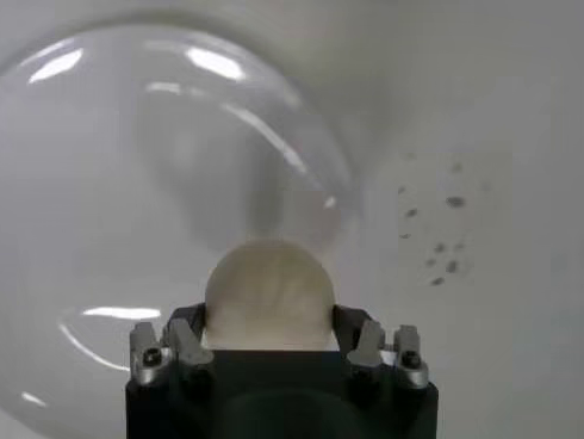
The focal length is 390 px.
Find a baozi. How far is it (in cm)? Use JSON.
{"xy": [267, 295], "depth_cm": 22.0}
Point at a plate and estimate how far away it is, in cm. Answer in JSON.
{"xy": [55, 214], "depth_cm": 30.2}
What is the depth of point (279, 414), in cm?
12.8
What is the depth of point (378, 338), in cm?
17.7
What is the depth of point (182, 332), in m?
0.175
